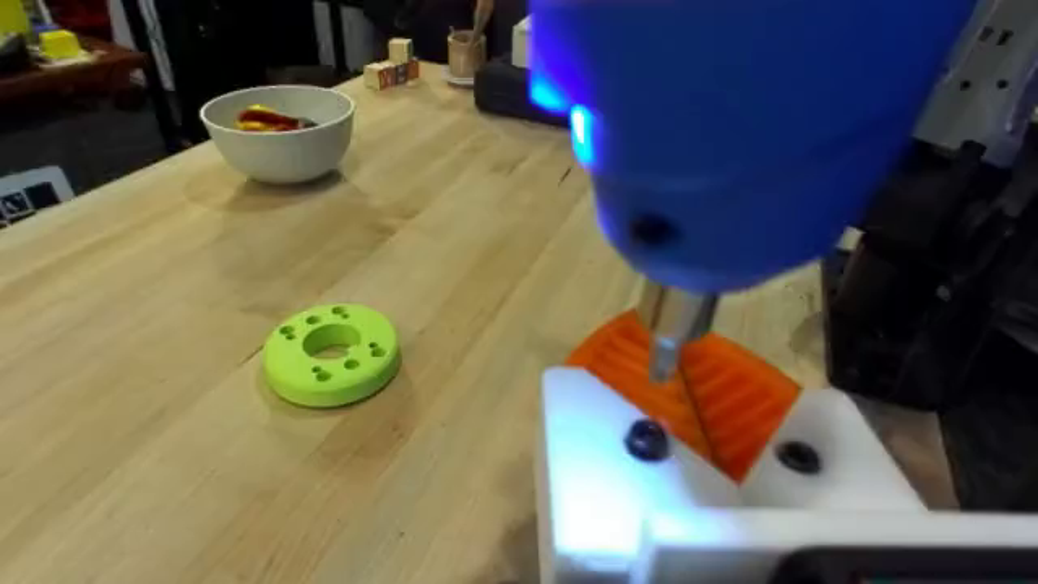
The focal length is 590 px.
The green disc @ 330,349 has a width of 84 millimeters.
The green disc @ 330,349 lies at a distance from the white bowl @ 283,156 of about 255 millimeters.
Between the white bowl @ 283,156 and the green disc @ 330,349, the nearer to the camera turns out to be the green disc.
